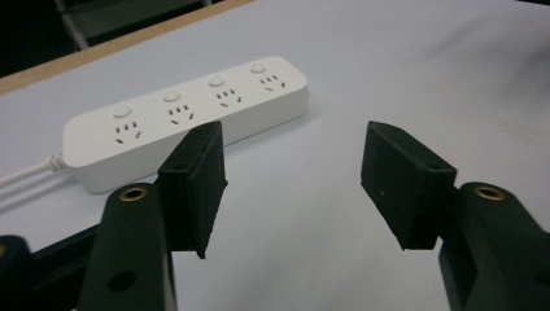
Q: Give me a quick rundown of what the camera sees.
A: A white power strip with four outlets lies on a pale tabletop, with its cord running off to the left. Two dark gripper fingers reach in from the bottom with nothing held between them. The area beyond the table edge at the top left is dark.
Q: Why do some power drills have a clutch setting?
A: It limits the torque so the drill doesn't overdrive screws or strip their heads.
Q: From where this photo was taken, how far away is the power strip at <188, 117>? Tell me briefly.
A: Looks like 22.9cm.
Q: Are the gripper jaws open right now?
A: Yes, there's a clear gap between the two jaws.
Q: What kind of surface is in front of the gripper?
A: a plain whitish tabletop
